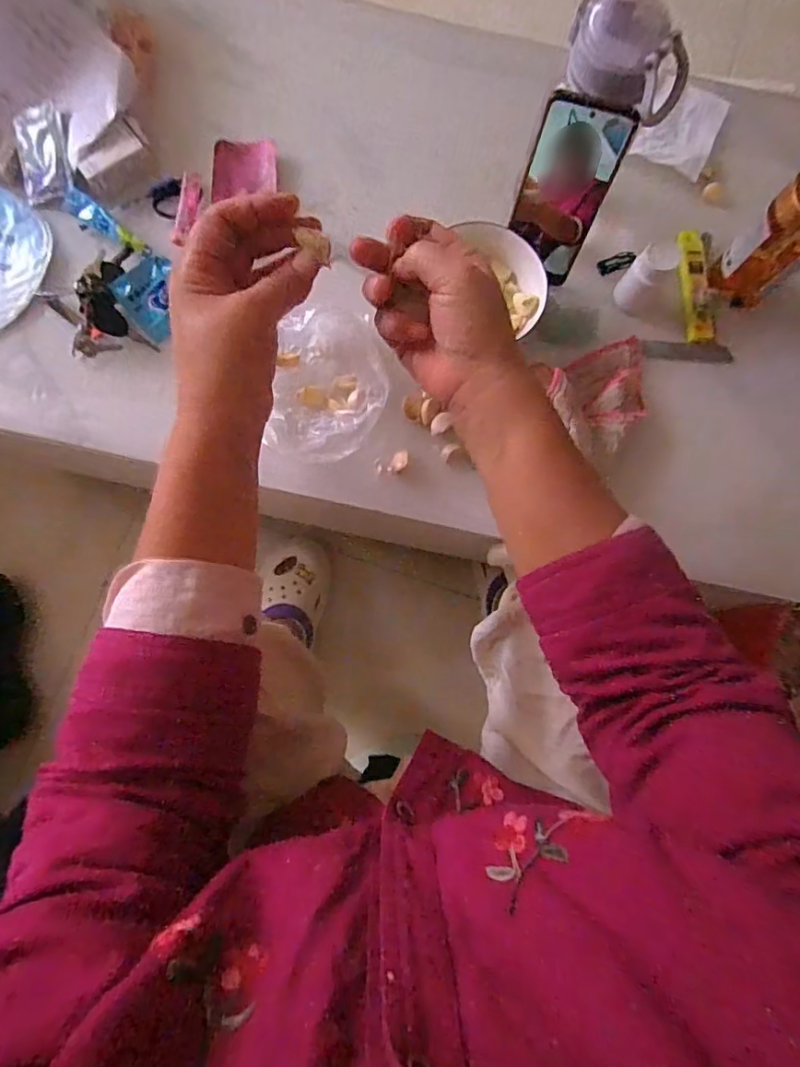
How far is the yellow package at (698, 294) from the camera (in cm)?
57.9
